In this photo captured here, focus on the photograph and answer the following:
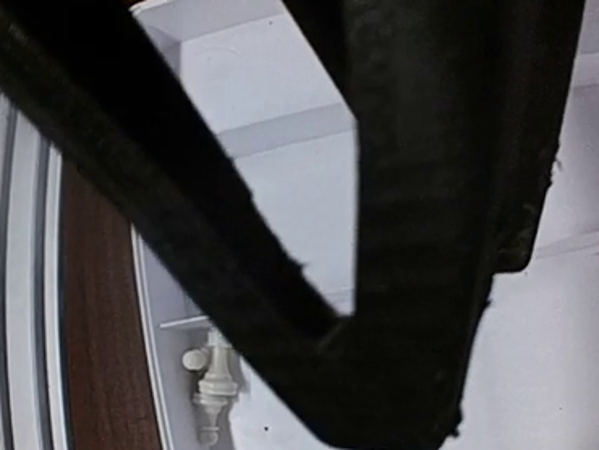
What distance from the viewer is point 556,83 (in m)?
0.079

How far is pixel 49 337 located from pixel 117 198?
258 millimetres

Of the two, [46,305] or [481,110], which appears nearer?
[481,110]

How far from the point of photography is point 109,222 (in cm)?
28.2

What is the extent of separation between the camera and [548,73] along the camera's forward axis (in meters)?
0.079

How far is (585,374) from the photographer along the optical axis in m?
0.213

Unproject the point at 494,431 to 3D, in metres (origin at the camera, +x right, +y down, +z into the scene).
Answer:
(0.084, 0.090, 0.216)

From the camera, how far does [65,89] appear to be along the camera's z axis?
0.047 metres

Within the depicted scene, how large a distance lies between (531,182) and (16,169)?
30.4 cm

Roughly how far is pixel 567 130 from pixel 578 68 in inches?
1.24

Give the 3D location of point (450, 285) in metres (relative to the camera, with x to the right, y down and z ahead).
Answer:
(0.012, 0.005, 0.041)

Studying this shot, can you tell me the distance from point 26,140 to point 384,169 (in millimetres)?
323

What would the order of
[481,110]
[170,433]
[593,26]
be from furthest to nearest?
[593,26] > [170,433] > [481,110]

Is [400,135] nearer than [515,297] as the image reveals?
Yes

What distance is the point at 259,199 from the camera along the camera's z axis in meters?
0.263

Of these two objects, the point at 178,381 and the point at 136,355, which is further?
the point at 136,355

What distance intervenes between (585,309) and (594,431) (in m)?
0.056

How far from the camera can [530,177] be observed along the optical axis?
8.4 centimetres

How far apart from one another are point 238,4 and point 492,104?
0.879 feet

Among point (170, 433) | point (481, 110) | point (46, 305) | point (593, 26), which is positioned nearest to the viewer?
point (481, 110)

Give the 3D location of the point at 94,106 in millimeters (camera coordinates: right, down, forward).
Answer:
(-19, -11, 47)

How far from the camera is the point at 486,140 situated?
0.113 feet

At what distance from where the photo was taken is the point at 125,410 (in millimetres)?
257
